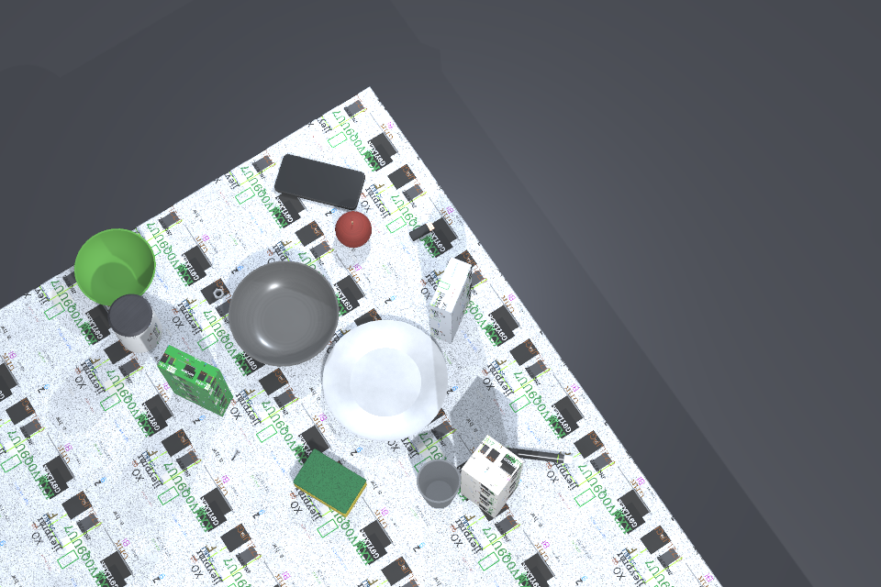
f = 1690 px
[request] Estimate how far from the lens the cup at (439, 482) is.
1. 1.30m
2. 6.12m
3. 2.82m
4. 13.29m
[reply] 3. 2.82m
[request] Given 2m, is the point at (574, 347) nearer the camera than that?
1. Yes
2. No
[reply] 2. No
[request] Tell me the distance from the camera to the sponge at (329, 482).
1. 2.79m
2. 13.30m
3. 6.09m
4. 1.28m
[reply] 1. 2.79m
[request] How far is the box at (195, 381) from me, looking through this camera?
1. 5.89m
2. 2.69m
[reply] 2. 2.69m
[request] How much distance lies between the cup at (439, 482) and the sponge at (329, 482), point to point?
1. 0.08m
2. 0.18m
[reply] 2. 0.18m
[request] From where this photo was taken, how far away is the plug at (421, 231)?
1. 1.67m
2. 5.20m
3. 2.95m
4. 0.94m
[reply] 3. 2.95m
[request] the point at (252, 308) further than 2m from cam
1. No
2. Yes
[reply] 2. Yes
